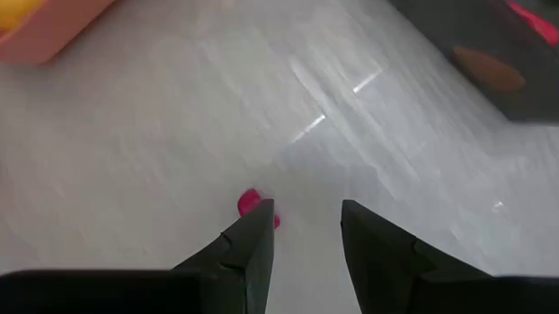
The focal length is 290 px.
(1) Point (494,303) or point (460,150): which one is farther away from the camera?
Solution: Point (460,150).
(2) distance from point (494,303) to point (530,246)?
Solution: Around 24.2 centimetres.
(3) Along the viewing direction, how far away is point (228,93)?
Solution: Around 23.7 centimetres.
